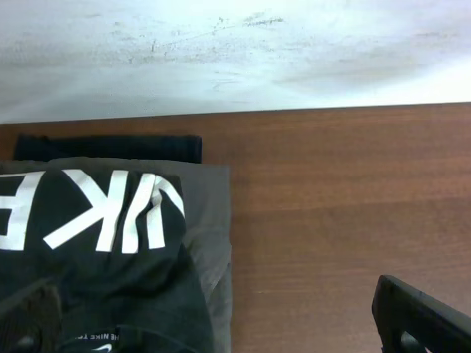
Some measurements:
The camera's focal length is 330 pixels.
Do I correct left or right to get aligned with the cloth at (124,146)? left
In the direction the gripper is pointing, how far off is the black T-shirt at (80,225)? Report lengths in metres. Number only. 0.167
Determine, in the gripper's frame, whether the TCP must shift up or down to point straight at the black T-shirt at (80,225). down
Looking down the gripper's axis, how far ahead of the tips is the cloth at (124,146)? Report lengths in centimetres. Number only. 33.7
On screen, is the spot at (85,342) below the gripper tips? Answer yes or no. yes
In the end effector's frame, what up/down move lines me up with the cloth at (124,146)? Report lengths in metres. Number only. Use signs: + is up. -0.077
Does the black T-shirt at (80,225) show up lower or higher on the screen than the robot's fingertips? higher
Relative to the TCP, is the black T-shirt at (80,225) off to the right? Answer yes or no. no
